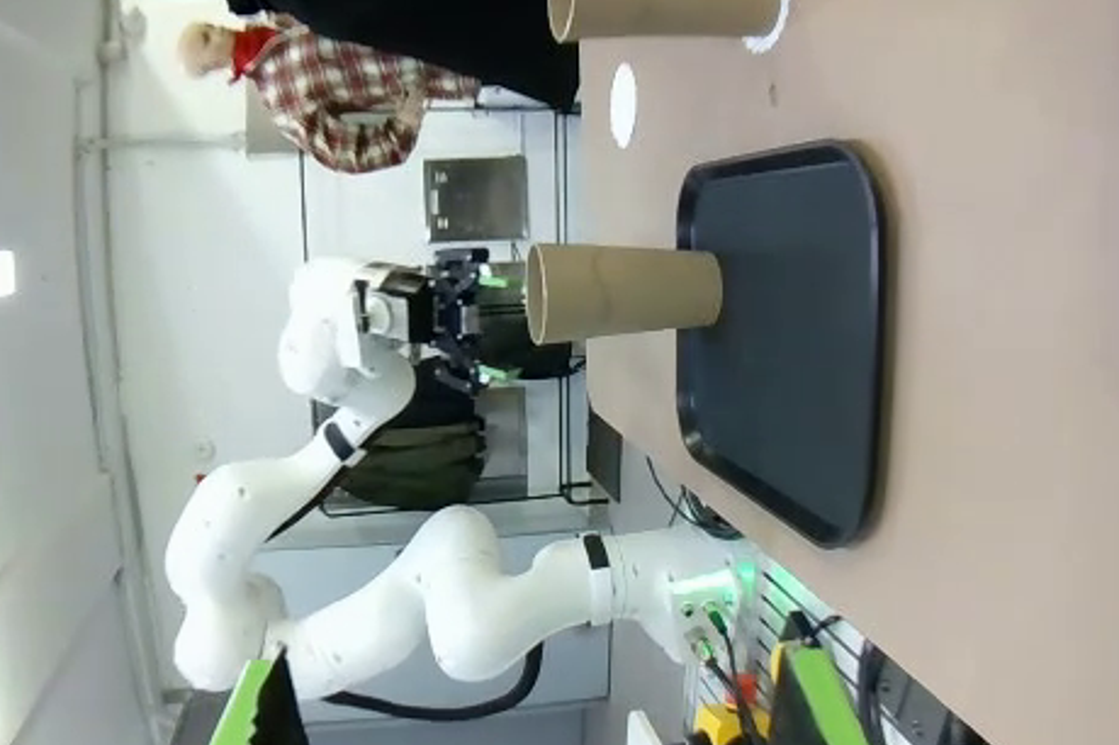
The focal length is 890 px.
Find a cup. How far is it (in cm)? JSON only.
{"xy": [587, 290], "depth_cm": 68.3}
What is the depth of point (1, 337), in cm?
306.2
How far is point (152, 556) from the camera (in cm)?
452.2
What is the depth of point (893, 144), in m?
0.470
